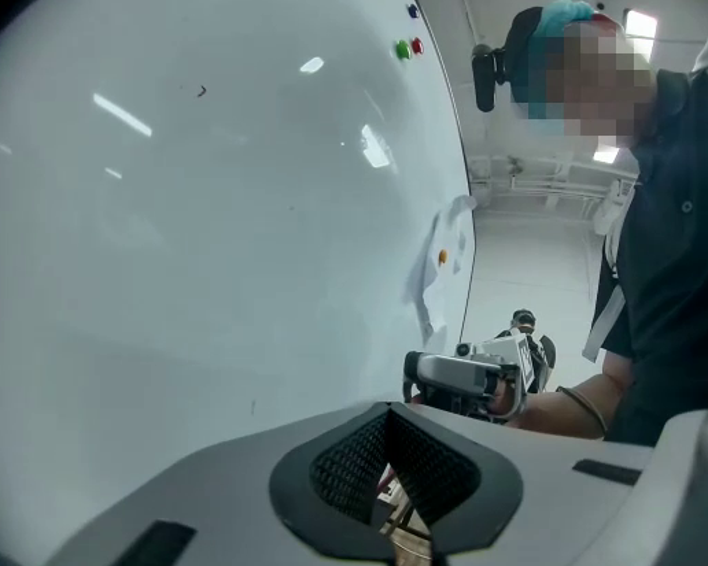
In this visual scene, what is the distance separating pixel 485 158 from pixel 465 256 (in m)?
1.782

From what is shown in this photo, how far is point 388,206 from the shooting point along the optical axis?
0.218 m

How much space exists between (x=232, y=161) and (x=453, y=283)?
572 millimetres

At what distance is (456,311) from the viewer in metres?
0.666

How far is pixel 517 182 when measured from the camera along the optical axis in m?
1.816

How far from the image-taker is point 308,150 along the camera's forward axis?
0.129 metres

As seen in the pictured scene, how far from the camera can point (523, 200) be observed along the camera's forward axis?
80.34 inches

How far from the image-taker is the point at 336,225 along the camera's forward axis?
16.0cm

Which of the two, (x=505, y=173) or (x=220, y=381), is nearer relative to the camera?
(x=220, y=381)

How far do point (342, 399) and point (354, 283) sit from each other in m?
0.114

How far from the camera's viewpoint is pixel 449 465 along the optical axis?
0.176 ft

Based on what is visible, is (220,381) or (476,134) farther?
(476,134)

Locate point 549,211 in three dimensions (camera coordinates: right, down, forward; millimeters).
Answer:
(2560, -1030, 1993)

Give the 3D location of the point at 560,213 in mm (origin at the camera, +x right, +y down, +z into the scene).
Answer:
(2713, -1022, 1921)

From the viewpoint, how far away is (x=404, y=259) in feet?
0.863

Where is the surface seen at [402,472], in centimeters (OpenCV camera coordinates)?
(2.1, 9.2, 7.6)

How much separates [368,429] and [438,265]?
37.2 centimetres

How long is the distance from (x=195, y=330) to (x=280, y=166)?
0.330 ft

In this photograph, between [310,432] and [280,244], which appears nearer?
[310,432]

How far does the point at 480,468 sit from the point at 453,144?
0.608 metres

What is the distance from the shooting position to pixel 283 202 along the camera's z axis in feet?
0.399

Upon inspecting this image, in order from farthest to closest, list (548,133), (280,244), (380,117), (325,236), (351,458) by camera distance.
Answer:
(548,133), (380,117), (325,236), (280,244), (351,458)

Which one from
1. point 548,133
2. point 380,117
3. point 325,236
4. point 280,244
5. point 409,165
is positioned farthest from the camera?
point 548,133
